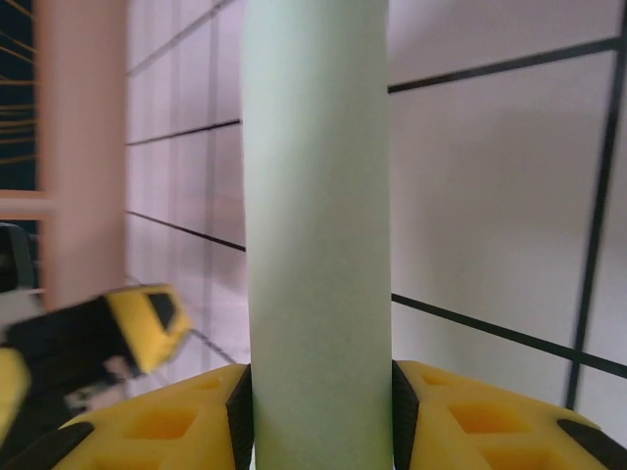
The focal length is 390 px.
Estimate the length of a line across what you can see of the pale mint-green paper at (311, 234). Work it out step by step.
True size ≈ 2.8 cm
Edges: (246, 235), (388, 234)
Apparent size = √((388 - 246)² + (235 - 234)²) = 142 px
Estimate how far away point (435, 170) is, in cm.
16.9
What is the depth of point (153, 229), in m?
0.495
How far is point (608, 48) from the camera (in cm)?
11.9
